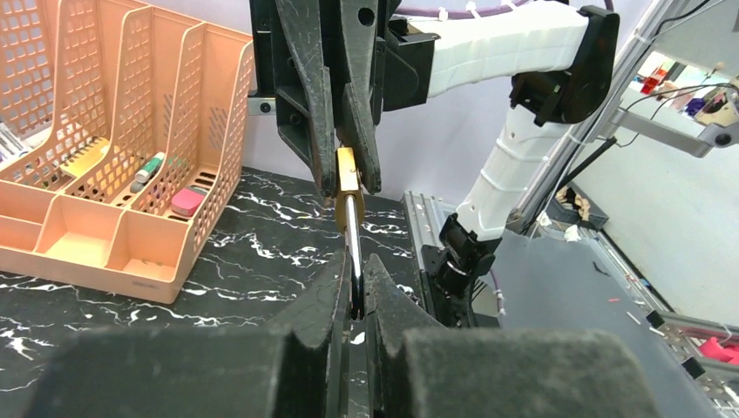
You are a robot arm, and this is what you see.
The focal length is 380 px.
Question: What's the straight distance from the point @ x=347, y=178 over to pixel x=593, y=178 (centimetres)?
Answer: 335.8

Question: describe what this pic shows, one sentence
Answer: A wrist camera view of two robot grippers meeting at a slim gold and silver item, with a peach desk organizer on a dark tabletop and a white-wrapped robot arm at right.

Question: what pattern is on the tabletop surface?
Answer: It has a black marble look with white veins.

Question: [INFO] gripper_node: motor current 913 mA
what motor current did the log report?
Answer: 913 mA

